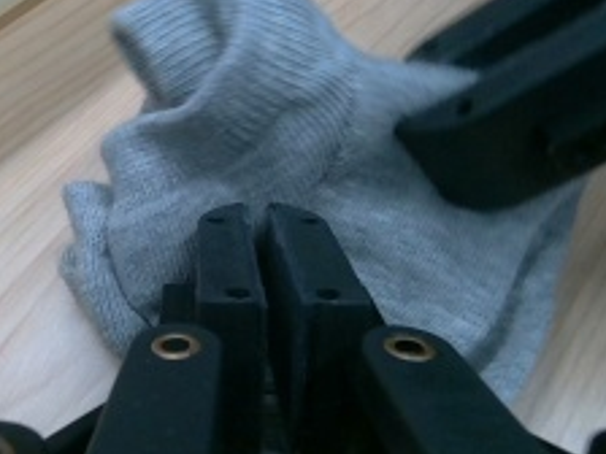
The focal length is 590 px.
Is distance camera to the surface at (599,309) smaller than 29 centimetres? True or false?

True

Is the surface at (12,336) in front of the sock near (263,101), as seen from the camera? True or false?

False

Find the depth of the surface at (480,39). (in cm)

About 9.8 centimetres

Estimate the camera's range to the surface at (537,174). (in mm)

About 101 millimetres

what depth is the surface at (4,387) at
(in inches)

About 4.2 inches

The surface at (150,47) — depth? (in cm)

About 8.8 centimetres

